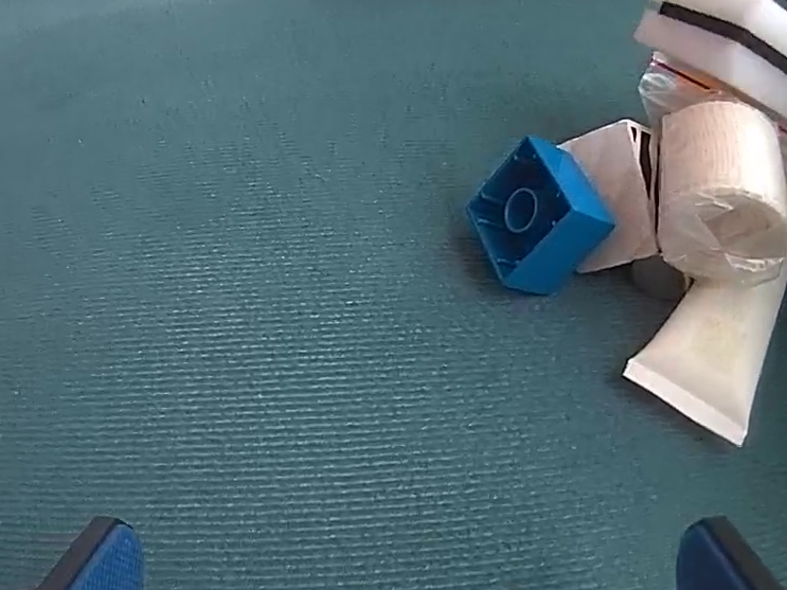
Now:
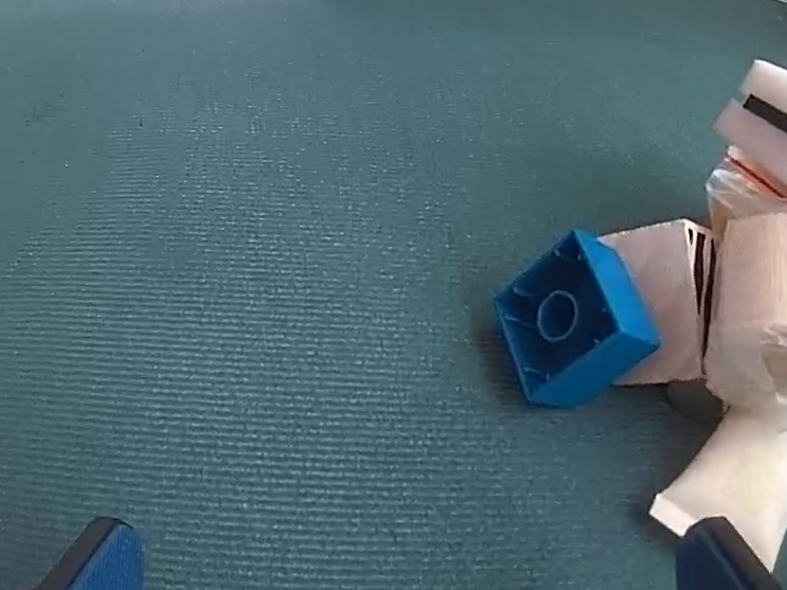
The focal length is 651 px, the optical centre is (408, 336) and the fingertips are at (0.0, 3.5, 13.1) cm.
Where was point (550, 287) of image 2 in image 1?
[512, 188]
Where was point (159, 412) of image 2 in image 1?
[179, 328]
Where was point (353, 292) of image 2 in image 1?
[343, 217]
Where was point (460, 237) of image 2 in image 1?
[436, 165]
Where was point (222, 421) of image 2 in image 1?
[236, 329]
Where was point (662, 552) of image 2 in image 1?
[641, 410]
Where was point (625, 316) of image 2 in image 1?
[578, 199]
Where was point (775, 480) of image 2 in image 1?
[740, 338]
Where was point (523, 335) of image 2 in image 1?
[494, 233]
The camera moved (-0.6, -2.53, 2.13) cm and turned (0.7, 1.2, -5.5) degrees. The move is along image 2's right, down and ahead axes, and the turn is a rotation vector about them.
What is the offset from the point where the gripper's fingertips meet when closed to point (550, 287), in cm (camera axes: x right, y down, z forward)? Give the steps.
In image 1: (512, 188)
Lens distortion: small
With the camera's turn undone = (512, 188) rotated by (-0.7, -1.2, 5.5) degrees = (511, 207)
Parallax in y = 207 − 287 = -80 px
Pixels from centre = 207 − 336 = -129 px
Depth = (focal length × move down − pixels from centre × move ahead) / parallax = (651 × (-2.53) − (-129) × 2.13) / (-80) = (-1647.03 − (-274.77)) / (-80) = -1372.26 / (-80) = 17.2 cm
Right of the camera = (x − centre x) × depth / focal length = (550 − 408) × 17.2 / 651 = 3.8 cm
Down from the camera = (y − centre y) × depth / focal length = (287 − 336) × 17.2 / 651 = -1.3 cm
Offset = (right, down, depth) − fingertips = (3.8, -1.3, 17.2) − (0.0, 3.5, 13.1) = (3.8, -4.8, 4.1) cm
Would the fingertips close on that exact spot? no
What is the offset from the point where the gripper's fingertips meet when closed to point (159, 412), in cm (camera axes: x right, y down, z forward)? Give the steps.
In image 1: (179, 328)
Lens distortion: small
With the camera's turn undone = (179, 328) rotated by (-0.7, -1.2, 5.5) degrees = (165, 313)
Parallax in y = 313 − 412 = -99 px
Pixels from centre = 313 − 336 = -23 px
Depth = (focal length × move down − pixels from centre × move ahead) / parallax = (651 × (-2.53) − (-23) × 2.13) / (-99) = (-1647.03 − (-48.99)) / (-99) = -1598.04 / (-99) = 16.1 cm
Right of the camera ≈ -6.6 cm
Down from the camera ≈ 2.0 cm
Offset = (right, down, depth) − fingertips = (-6.6, 2.0, 16.1) − (0.0, 3.5, 13.1) = (-6.6, -1.5, 3.0) cm
Would the fingertips close on that exact spot? no
